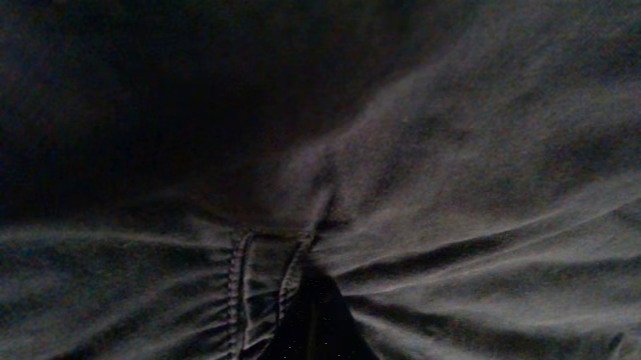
Q: The spot at pixel column 333, row 89 nearer to the lens than the spot at pixel column 603, row 158?
A: yes
Q: What depth would a depth sensor at the camera report for the spot at pixel column 229, row 266 in m? Roughly is fine.
A: 0.08m
Q: From this vantage point, how far off is the spot at pixel column 336, row 223 in m? Roughly is fine.
A: 0.08m
Q: Range to the spot at pixel column 513, row 178 in m? Roughly is fine.
A: 0.09m
Q: The spot at pixel column 489, row 203 — depth in m? Roughly is fine.
A: 0.09m
Q: Tell me the distance from the viewpoint to the spot at pixel column 493, row 131. (in m) Roughly is fine.
A: 0.08m
